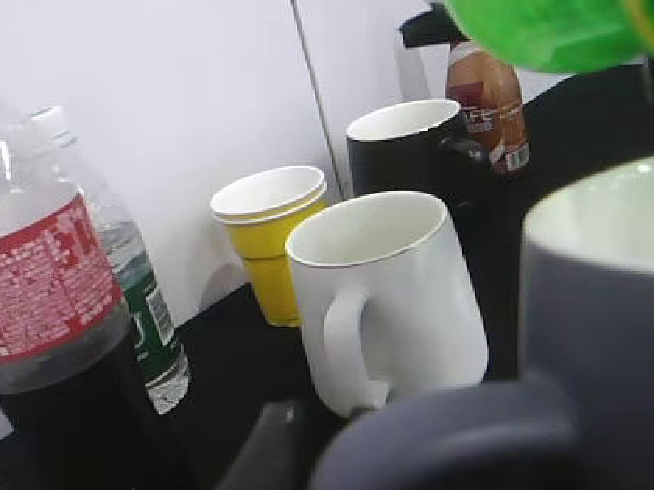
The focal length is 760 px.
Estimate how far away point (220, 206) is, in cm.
47.9
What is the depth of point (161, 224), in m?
0.506
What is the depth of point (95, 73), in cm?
46.4
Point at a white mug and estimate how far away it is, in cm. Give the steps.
Position in the image: (391, 327)
Edge pixels: (301, 320), (467, 277)
Apparent size = sqrt((467 - 301)^2 + (320 - 277)^2) = 171 px
True size: about 8.2 cm
Depth = focal length * true size / apparent size = 760 * 8.2 / 171 = 36.4 cm
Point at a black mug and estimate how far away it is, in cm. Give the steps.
Position in the image: (411, 145)
Edge pixels: (351, 163), (482, 148)
Apparent size = sqrt((482 - 351)^2 + (163 - 148)^2) = 132 px
True size: about 9.1 cm
Depth = focal length * true size / apparent size = 760 * 9.1 / 132 = 52.4 cm
